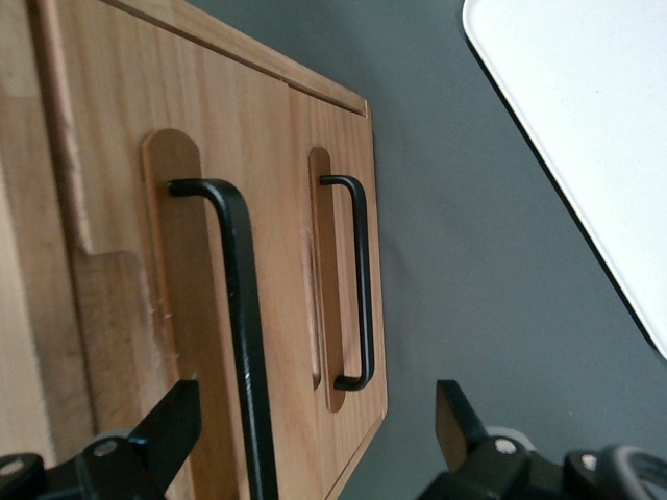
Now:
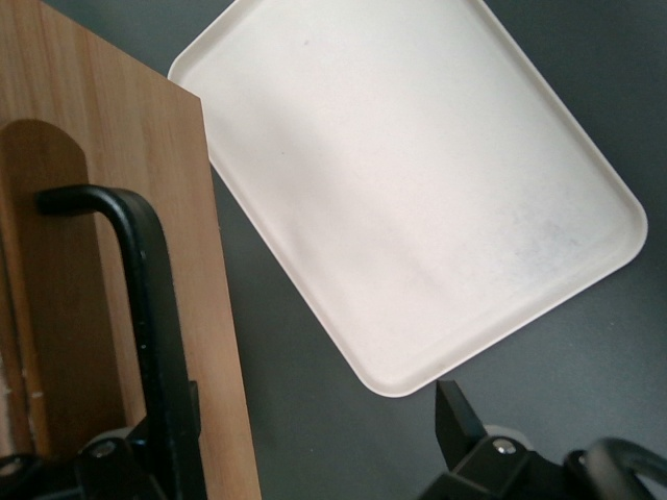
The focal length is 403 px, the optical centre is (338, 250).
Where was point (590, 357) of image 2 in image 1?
out of view
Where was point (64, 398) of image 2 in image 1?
moved
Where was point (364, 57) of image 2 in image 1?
out of view
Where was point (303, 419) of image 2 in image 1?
[568, 381]
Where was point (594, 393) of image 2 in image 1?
out of view
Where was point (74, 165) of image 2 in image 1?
moved
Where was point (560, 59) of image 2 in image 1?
out of view
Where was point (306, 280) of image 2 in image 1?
[602, 237]
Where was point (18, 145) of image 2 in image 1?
moved
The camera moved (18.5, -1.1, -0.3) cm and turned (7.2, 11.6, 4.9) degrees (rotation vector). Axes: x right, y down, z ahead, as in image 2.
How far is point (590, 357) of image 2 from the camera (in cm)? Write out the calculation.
Match in image 1: out of view, so can't triangulate
Estimated depth ~ 33.8 cm
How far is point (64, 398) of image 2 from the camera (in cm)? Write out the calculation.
Match in image 1: it moved, so can't triangulate
Estimated depth ~ 12.1 cm
